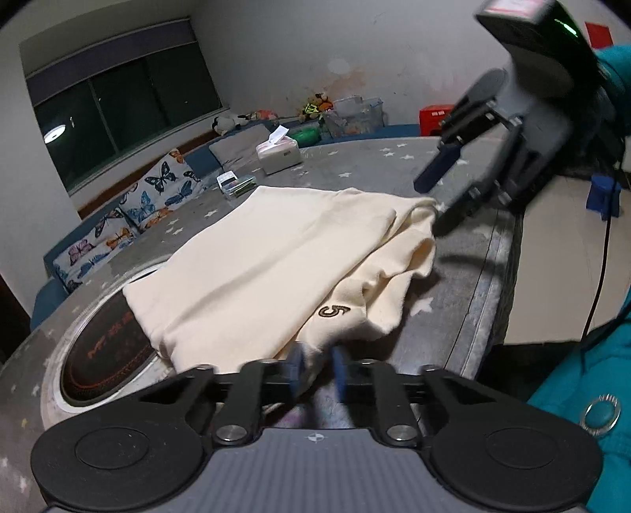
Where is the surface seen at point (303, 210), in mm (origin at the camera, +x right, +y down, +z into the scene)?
(-18, -83, 358)

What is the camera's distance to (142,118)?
7.574 ft

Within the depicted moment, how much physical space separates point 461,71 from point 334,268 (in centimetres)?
212.9

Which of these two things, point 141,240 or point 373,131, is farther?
point 373,131

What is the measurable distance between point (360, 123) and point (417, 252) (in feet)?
6.991

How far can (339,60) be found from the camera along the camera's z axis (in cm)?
191.7

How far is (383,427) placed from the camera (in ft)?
0.204

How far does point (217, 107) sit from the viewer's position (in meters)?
2.903

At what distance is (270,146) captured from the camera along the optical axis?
59.0 centimetres

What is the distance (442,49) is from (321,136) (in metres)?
1.254

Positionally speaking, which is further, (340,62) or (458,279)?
(340,62)

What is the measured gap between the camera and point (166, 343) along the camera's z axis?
0.214m

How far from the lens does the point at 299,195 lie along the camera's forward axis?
16.07 inches

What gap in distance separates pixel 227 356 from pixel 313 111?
8.515 feet

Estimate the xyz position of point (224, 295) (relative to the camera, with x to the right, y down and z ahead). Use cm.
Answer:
(-8.1, 1.6, 24.7)

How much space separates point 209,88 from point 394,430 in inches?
147.53

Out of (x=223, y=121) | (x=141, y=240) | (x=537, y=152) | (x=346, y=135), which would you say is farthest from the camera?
(x=223, y=121)

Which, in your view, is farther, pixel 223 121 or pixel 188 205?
pixel 223 121

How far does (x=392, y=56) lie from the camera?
5.504ft

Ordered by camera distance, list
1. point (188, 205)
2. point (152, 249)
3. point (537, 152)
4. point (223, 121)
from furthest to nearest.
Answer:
1. point (223, 121)
2. point (188, 205)
3. point (152, 249)
4. point (537, 152)

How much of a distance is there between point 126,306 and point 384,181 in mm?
407

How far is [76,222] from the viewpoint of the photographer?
157.1 cm

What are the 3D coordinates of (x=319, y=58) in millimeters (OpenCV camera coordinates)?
(18, -1866, 1991)
